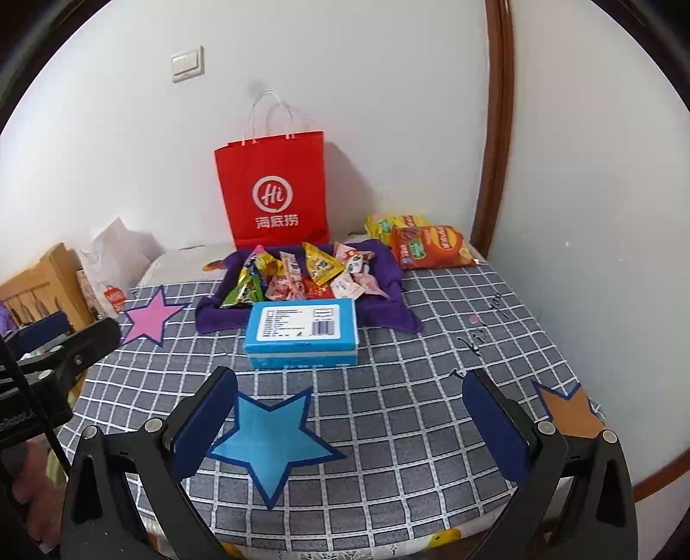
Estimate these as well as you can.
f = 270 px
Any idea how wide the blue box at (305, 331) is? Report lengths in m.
~0.099 metres.
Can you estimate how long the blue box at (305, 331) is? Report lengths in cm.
~15.5 centimetres.
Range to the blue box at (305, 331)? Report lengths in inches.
~13.8 inches.
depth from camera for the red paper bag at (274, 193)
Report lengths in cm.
~51.3 centimetres.
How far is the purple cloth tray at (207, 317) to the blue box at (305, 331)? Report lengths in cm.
~19.7 centimetres.
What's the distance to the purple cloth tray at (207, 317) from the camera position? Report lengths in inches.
~16.2 inches.
